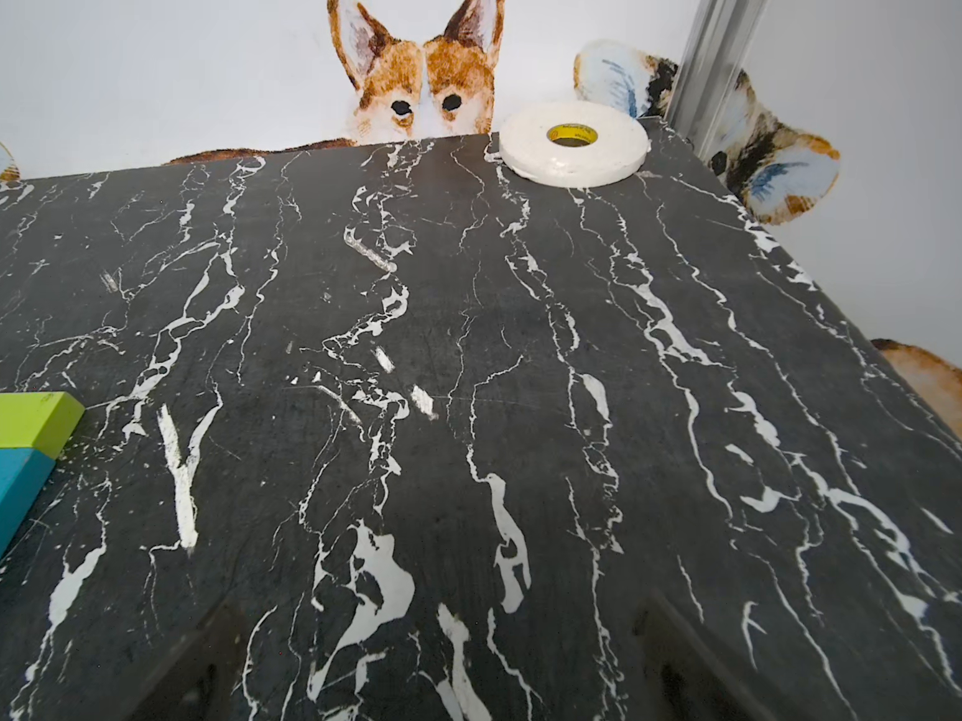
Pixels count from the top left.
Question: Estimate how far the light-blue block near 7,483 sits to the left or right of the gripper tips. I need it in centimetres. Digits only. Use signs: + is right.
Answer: -19

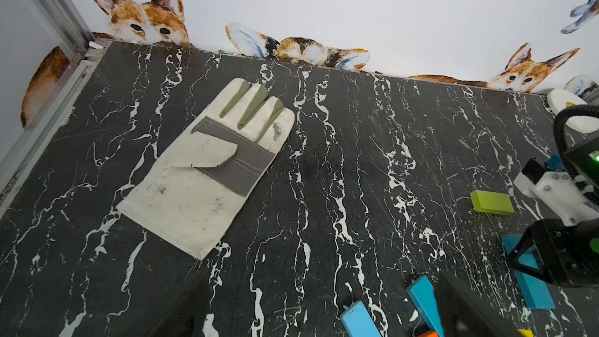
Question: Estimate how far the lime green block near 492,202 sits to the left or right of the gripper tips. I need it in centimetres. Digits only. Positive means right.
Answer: 27

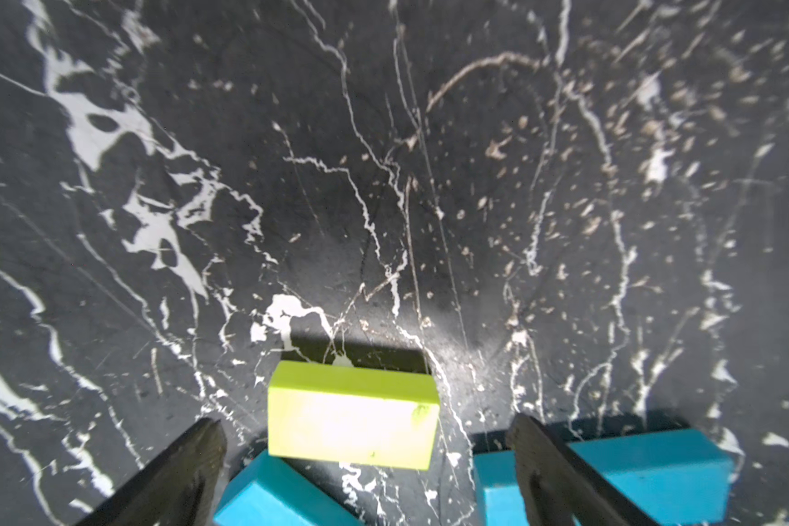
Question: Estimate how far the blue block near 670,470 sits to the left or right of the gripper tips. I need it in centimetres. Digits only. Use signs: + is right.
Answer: 11

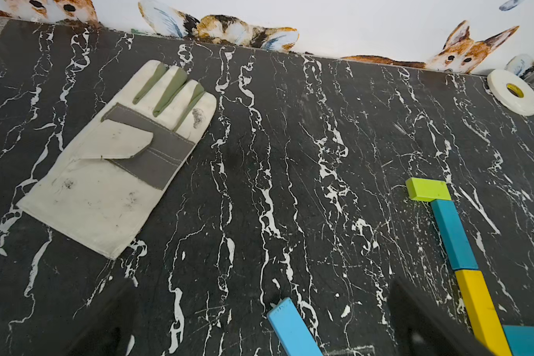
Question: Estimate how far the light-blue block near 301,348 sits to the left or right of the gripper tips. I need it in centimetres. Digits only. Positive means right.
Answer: 4

